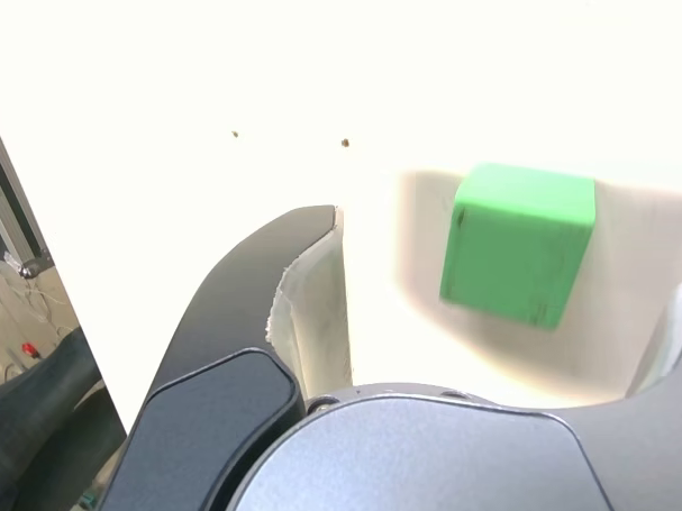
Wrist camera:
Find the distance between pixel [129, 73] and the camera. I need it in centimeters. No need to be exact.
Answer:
about 22 centimeters
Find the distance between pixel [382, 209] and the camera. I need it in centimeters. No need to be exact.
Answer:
about 19 centimeters
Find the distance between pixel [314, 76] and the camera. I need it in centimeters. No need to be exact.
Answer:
about 18 centimeters
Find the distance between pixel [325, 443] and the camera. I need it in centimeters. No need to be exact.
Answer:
about 6 centimeters
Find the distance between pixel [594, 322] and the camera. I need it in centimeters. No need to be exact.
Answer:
about 17 centimeters
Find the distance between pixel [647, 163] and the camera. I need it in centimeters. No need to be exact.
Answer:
about 14 centimeters
